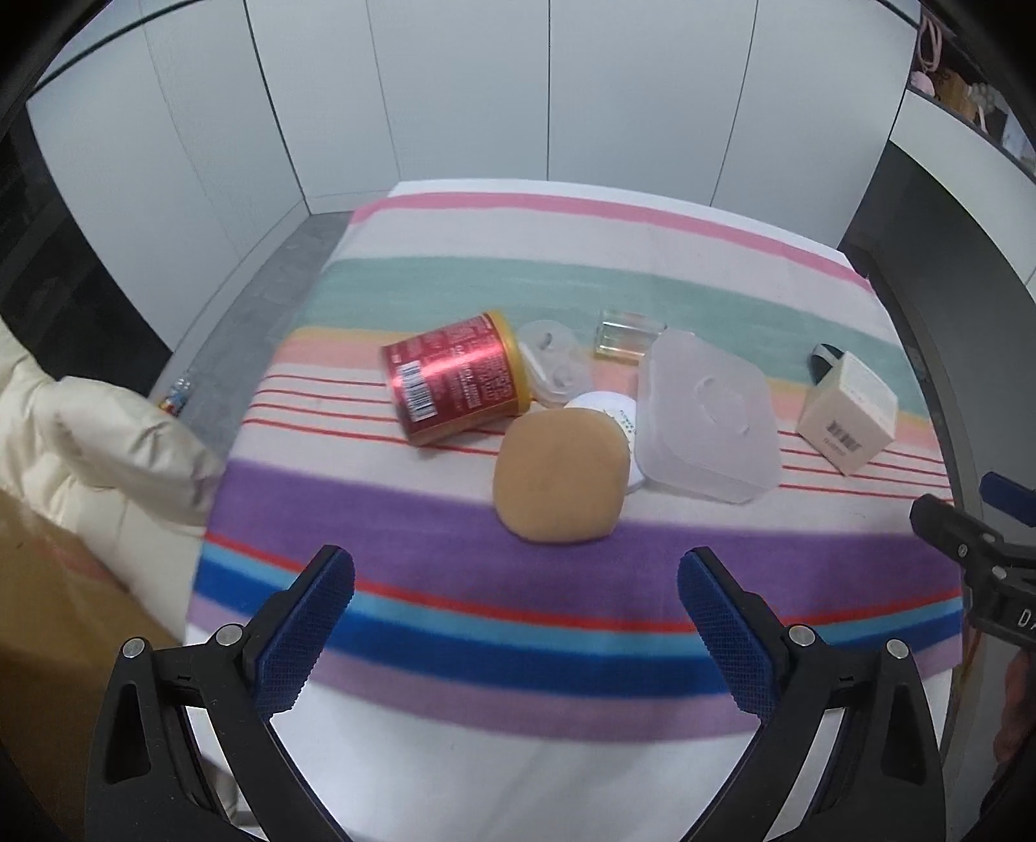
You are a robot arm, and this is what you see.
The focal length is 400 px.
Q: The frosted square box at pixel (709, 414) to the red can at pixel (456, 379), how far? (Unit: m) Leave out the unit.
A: 0.127
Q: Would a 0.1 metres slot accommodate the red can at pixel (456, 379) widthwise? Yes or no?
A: yes
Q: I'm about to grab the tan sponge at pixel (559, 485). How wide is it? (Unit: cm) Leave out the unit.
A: 6.2
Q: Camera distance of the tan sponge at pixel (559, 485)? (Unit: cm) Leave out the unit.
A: 17.6
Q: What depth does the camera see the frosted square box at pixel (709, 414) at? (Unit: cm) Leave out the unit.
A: 18.5
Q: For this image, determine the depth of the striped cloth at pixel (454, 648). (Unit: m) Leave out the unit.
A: 0.167
